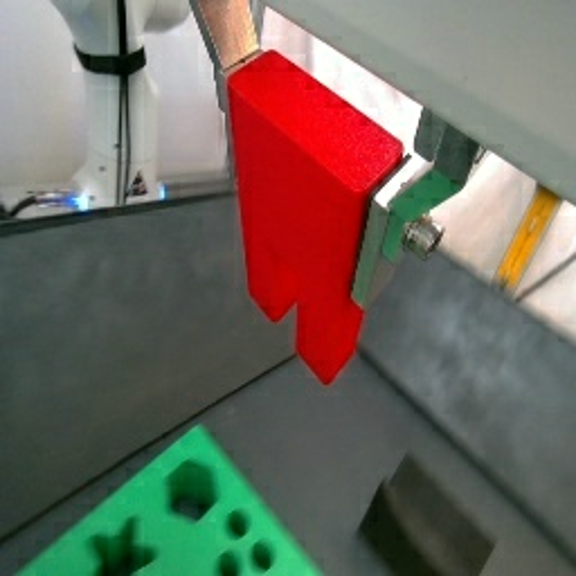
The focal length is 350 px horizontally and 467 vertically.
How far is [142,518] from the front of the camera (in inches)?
12.39

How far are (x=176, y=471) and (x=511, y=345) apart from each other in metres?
0.524

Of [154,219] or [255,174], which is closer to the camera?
[255,174]

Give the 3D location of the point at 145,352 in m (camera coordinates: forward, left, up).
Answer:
(0.423, 0.164, -0.056)

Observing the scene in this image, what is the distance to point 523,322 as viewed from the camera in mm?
566

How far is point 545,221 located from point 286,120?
63.5 centimetres

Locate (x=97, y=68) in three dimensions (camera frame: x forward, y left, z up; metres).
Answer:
(0.483, 0.254, 0.231)

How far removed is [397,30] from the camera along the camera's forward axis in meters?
0.068

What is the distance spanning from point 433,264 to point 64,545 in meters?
0.610

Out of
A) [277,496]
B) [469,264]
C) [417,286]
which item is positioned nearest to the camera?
[277,496]

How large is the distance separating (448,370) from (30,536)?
57.5 centimetres

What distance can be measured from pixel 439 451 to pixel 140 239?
486mm

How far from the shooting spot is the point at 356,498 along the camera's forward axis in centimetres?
44.4

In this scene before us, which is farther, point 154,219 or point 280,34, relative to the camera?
point 280,34

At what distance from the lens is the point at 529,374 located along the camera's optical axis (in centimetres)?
54.0

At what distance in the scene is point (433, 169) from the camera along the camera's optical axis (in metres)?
0.091

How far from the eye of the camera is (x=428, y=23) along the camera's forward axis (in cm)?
6.4

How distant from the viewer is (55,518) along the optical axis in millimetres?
343

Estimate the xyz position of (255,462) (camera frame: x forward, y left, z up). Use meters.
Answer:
(0.443, 0.032, -0.162)

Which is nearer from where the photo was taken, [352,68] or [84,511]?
[84,511]

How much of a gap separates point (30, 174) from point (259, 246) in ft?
2.638

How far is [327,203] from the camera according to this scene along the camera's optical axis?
4.44 inches

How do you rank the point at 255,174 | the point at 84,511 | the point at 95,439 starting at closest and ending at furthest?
the point at 255,174, the point at 84,511, the point at 95,439
